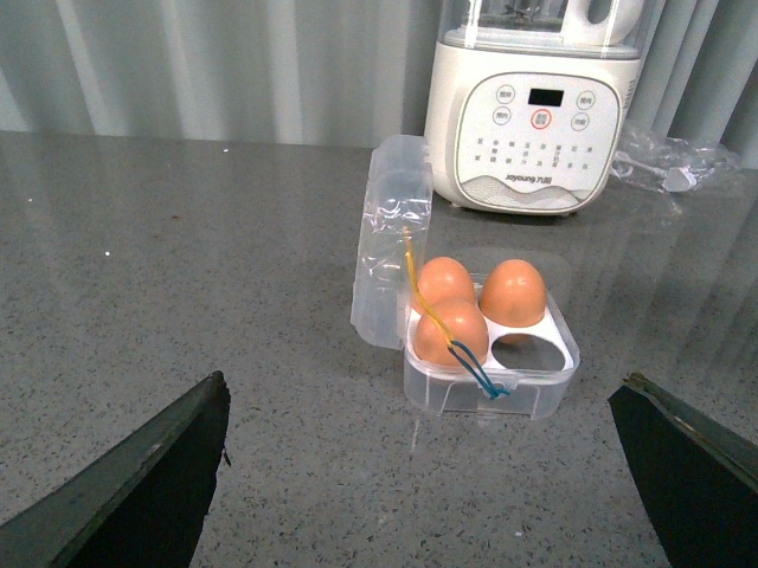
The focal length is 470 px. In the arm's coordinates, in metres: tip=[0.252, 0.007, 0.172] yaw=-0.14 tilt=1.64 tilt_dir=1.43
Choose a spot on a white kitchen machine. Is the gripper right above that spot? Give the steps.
White kitchen machine: pixel (535, 76)
Spot straight below the gripper: below the image
Offset right in the image ~ 0.134 m
Offset up in the image ~ 0.391 m
Image right, in the arm's axes = (cos(yaw), sin(yaw)) = (cos(-0.14), sin(-0.14)) = (0.990, -0.140)
Image up, in the arm's axes = (-sin(yaw), cos(yaw)) = (0.140, 0.990)
Move = offset right * image right + offset up * image up = 0.134 * (0.990, -0.140) + 0.391 * (0.140, 0.990) = (0.187, 0.368) m
Goal = tip + move = (0.252, 0.007) + (0.187, 0.368) = (0.439, 0.375) m
Distance to move = sqrt(0.187**2 + 0.368**2) = 0.413 m
Lined up (within 0.02 m)? 0.413 >= 0.02, so no
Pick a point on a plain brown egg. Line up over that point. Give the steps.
Plain brown egg: pixel (514, 292)
Spot straight below the gripper: below the image
Offset right in the image ~ 0.079 m
Offset up in the image ~ 0.186 m
Image right, in the arm's axes = (cos(yaw), sin(yaw)) = (cos(-0.14), sin(-0.14)) = (0.990, -0.140)
Image up, in the arm's axes = (-sin(yaw), cos(yaw)) = (0.140, 0.990)
Move = offset right * image right + offset up * image up = 0.079 * (0.990, -0.140) + 0.186 * (0.140, 0.990) = (0.104, 0.173) m
Goal = tip + move = (0.252, 0.007) + (0.104, 0.173) = (0.356, 0.180) m
Distance to move = sqrt(0.104**2 + 0.173**2) = 0.202 m
Lined up already (within 0.02 m)? 0.202 >= 0.02, so no
